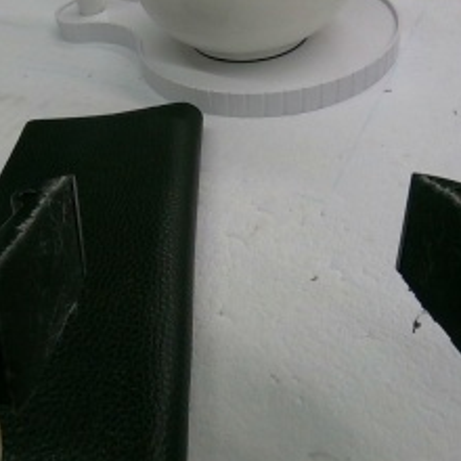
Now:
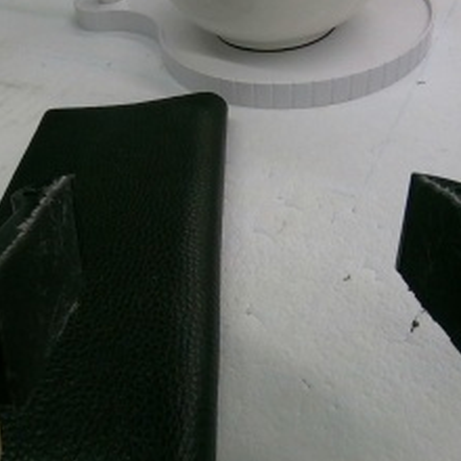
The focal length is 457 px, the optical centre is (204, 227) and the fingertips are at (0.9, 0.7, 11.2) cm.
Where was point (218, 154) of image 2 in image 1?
[194, 161]
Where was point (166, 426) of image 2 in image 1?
[140, 420]
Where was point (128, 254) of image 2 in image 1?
[106, 259]
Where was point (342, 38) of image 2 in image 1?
[313, 49]
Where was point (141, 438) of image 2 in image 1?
[116, 432]
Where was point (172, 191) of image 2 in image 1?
[148, 198]
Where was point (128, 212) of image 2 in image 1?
[106, 219]
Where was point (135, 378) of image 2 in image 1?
[111, 376]
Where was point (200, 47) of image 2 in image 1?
[177, 58]
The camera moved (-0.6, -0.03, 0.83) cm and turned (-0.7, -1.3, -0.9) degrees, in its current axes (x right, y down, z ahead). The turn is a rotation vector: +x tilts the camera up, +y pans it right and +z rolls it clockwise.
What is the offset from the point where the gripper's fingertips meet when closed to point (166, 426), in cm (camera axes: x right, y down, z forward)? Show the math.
Same point in image 1: (140, 420)
Lens distortion: small
With the camera's turn undone = (140, 420) rotated by (0.7, 1.3, 0.9) degrees = (148, 412)
Disparity in x = 148 - 166 = -18 px
Pixels from centre = 148 - 204 = -56 px
Depth = (focal length * move right - pixels from centre * move ahead) / disparity = (457 * (-0.6) - (-56) * 0.83) / (-18) = (-274.2 - (-46.48)) / (-18) = -227.72 / (-18) = 12.7 cm
Right of the camera = (x - centre x) * depth / focal length = (166 - 204) * 12.7 / 457 = -1.1 cm
Down from the camera = (y - centre y) * depth / focal length = (426 - 227) * 12.7 / 457 = 5.5 cm
Offset = (right, down, depth) - fingertips = (-1.1, 5.5, 12.7) - (0.9, 0.7, 11.2) = (-2.0, 4.8, 1.5) cm
Between the fingers? no
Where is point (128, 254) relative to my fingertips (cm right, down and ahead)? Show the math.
Same point in image 1: (106, 259)
Lens distortion: small
With the camera's turn undone = (106, 259) rotated by (0.7, 1.3, 0.9) degrees = (116, 252)
Disparity in x = 116 - 128 = -12 px
Pixels from centre = 116 - 204 = -88 px
Depth = (focal length * move right - pixels from centre * move ahead) / disparity = (457 * (-0.6) - (-88) * 0.83) / (-12) = (-274.2 - (-73.04)) / (-12) = -201.16 / (-12) = 16.8 cm
Right of the camera = (x - centre x) * depth / focal length = (128 - 204) * 16.8 / 457 = -2.8 cm
Down from the camera = (y - centre y) * depth / focal length = (254 - 227) * 16.8 / 457 = 1.0 cm
Offset = (right, down, depth) - fingertips = (-2.8, 1.0, 16.8) - (0.9, 0.7, 11.2) = (-3.7, 0.3, 5.6) cm
Between the fingers? no
